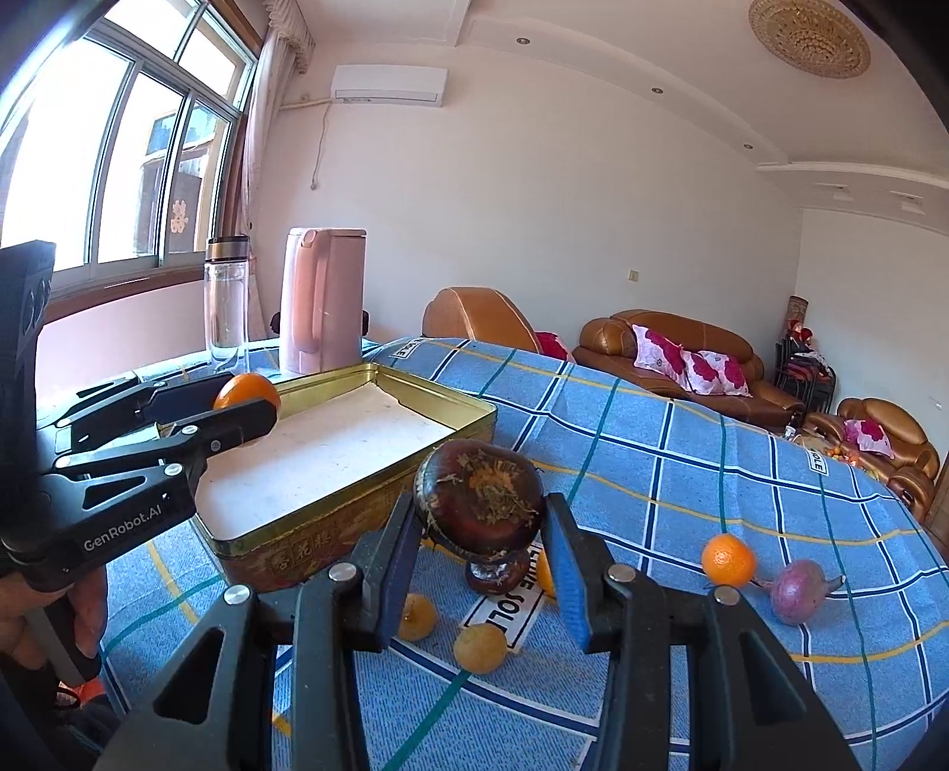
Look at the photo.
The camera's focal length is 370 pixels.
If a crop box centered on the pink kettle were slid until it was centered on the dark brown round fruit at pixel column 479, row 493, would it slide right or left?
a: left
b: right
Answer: b
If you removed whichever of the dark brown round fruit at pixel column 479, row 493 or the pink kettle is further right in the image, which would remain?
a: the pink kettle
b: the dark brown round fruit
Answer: a
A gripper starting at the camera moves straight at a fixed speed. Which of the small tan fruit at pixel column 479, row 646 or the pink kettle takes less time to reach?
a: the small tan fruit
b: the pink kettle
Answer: a
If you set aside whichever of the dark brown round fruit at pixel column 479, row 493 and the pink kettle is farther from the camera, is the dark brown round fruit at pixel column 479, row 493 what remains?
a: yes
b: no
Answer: a
